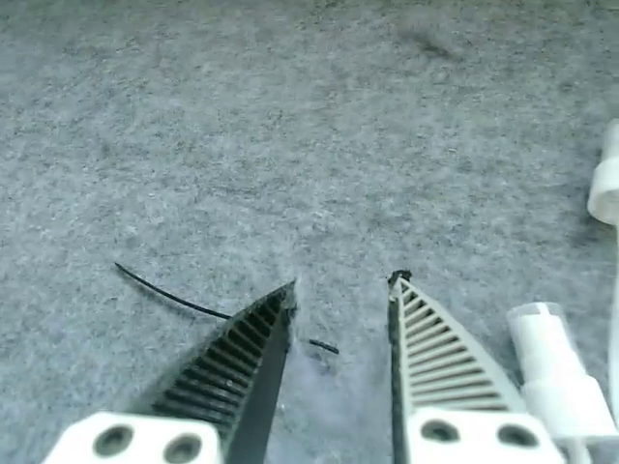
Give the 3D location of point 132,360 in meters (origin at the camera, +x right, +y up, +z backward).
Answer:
(-0.071, -0.052, -0.176)

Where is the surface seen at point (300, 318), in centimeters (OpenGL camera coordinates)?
(-0.3, -3.4, -17.2)

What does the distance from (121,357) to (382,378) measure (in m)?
0.10

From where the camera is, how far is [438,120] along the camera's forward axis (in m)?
0.21

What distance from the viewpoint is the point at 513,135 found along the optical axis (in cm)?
19.5

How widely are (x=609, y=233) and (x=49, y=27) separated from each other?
35.5cm

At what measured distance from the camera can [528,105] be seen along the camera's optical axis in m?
0.20

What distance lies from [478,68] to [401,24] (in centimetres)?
5.3

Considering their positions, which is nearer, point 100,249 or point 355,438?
point 355,438

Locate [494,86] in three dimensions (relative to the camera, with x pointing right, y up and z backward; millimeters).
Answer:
(89, 69, -210)

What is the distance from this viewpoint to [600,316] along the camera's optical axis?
0.15 metres

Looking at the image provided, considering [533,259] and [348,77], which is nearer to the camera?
[533,259]

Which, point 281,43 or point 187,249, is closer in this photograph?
point 187,249

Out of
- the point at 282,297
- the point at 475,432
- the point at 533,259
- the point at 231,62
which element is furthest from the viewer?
the point at 231,62

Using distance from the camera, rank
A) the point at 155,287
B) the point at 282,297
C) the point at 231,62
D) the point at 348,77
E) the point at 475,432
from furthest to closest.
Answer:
the point at 231,62 → the point at 348,77 → the point at 155,287 → the point at 282,297 → the point at 475,432

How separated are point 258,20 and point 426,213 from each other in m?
0.17

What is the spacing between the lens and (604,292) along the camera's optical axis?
0.16 m

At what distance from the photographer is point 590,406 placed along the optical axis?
125 mm

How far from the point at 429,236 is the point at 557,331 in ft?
0.19

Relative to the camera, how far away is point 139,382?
17.1cm

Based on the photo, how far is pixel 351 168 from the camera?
0.662 ft

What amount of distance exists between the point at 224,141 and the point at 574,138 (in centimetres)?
16.1

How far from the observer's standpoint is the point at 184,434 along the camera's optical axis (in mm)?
75
